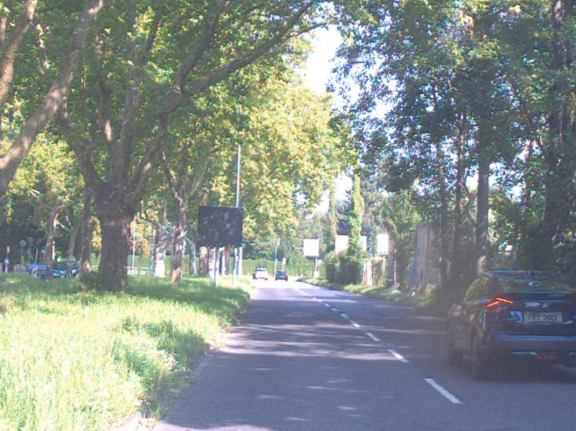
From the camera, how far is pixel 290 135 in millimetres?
57542

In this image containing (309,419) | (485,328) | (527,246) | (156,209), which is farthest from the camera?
(156,209)

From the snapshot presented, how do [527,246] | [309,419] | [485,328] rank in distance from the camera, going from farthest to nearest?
[527,246], [485,328], [309,419]

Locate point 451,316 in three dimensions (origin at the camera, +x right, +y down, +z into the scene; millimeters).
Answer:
(5202, 3076, 36682)

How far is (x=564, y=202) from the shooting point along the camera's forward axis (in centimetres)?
2564

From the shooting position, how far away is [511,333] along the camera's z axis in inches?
608

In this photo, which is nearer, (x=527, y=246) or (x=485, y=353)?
(x=485, y=353)

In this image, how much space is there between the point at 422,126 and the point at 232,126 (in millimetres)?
14976

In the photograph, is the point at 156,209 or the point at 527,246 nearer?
the point at 527,246

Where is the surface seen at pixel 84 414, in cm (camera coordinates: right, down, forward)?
(-171, 160, 972)

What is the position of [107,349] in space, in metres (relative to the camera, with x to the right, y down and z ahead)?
(-2.21, 1.58, 14.28)

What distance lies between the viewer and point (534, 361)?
15436 mm

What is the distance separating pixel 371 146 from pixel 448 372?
29736 millimetres

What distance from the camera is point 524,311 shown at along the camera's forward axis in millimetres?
15515

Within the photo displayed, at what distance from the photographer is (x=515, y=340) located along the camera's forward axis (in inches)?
611

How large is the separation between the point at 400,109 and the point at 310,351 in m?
25.8

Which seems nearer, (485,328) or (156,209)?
(485,328)

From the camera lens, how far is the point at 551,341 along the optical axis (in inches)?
605

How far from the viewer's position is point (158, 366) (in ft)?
46.2

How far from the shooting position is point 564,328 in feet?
50.5

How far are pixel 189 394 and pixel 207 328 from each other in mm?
9604

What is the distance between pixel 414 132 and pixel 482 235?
16.5 ft

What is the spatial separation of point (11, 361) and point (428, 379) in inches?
285
